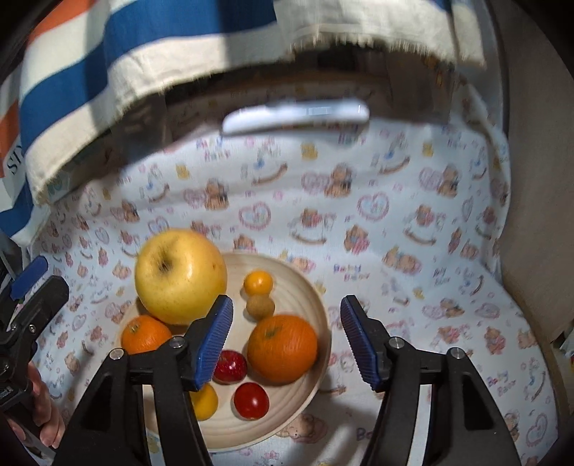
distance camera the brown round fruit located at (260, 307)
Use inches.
Depth: 7.0 in.
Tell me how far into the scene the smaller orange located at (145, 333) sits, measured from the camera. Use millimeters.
Roughly 137 mm from the viewpoint.
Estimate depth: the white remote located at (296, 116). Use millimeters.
Roughly 171 mm from the viewpoint.
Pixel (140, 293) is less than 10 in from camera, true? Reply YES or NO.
YES
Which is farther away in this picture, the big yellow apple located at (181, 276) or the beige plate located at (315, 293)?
Looks like the beige plate.
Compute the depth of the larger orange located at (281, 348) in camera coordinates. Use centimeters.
The depth is 12.5 cm.
